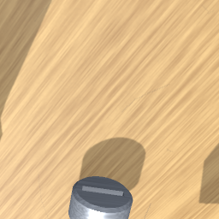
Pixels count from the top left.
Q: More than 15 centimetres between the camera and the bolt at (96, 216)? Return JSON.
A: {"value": false}
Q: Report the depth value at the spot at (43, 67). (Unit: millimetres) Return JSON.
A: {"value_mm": 100}
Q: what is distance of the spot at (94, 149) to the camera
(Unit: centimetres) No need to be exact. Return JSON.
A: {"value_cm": 11}
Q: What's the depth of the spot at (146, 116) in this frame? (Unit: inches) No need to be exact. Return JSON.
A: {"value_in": 4}
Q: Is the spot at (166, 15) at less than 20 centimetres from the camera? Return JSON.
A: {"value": true}
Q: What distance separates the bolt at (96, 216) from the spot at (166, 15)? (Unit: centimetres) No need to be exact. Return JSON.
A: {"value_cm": 6}
